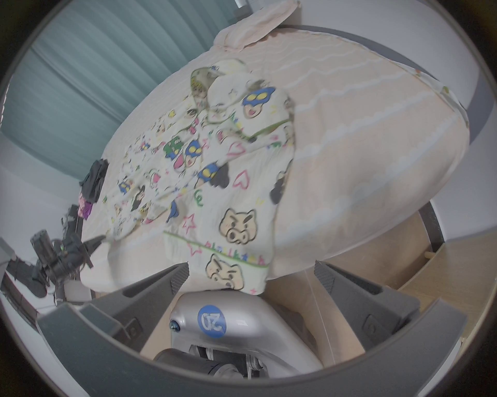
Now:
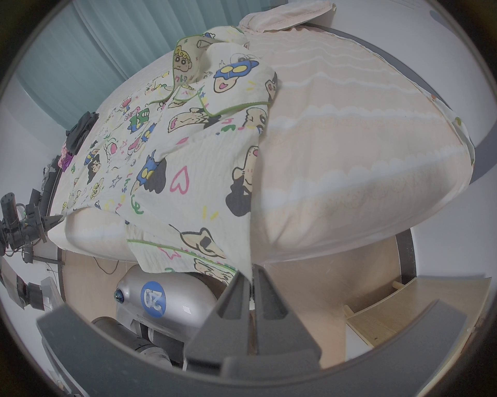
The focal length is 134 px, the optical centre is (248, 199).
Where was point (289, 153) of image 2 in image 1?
[325, 178]
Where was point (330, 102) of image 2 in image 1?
[341, 120]
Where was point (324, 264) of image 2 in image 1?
[358, 252]
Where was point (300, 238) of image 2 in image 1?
[346, 240]
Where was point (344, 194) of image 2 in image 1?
[370, 200]
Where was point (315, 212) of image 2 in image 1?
[353, 219]
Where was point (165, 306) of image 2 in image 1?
[225, 325]
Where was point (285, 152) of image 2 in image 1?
[322, 178]
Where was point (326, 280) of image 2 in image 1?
[363, 267]
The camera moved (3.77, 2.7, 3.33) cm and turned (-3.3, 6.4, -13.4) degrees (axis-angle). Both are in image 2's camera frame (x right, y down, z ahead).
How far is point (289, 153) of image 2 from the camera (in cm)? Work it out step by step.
Match in image 1: (325, 178)
Lens distortion: too large to triangulate
Estimated depth ~ 10.9 cm
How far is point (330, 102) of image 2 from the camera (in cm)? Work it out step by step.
Match in image 1: (341, 120)
Lens distortion: too large to triangulate
Estimated depth ~ 12.0 cm
